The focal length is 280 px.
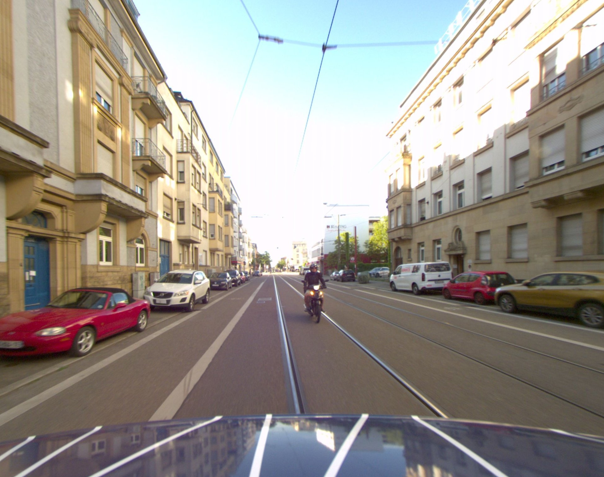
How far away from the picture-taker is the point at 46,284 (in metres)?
8.80

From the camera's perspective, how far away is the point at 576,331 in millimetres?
8370

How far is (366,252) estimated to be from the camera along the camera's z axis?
72004 millimetres

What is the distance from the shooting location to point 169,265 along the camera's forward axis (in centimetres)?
1988

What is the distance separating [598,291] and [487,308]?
15.4 ft

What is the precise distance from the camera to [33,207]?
281 inches

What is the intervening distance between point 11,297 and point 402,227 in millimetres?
26551

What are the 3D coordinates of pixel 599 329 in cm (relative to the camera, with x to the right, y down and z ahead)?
(763, 243, 812)

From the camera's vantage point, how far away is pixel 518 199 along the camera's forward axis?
16241mm

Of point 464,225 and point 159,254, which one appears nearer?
point 159,254

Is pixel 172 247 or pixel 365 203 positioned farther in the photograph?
pixel 365 203

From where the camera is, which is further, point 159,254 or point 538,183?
point 159,254

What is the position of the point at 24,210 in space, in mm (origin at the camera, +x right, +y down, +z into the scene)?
(-7466, -761, 6919)

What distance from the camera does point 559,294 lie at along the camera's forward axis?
363 inches

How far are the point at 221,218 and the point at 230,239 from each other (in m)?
8.71

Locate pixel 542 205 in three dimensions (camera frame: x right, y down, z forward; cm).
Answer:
(1037, -129, 1409)

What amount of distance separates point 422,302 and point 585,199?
702cm

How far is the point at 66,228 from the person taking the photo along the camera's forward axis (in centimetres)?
952

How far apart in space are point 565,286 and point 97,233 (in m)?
17.4

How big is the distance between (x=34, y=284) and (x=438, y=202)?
25.2 meters

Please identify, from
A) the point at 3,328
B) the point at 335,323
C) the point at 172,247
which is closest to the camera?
the point at 3,328

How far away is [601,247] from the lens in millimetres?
12462

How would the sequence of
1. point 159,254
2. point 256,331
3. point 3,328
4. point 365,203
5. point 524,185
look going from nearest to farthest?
1. point 3,328
2. point 256,331
3. point 524,185
4. point 159,254
5. point 365,203
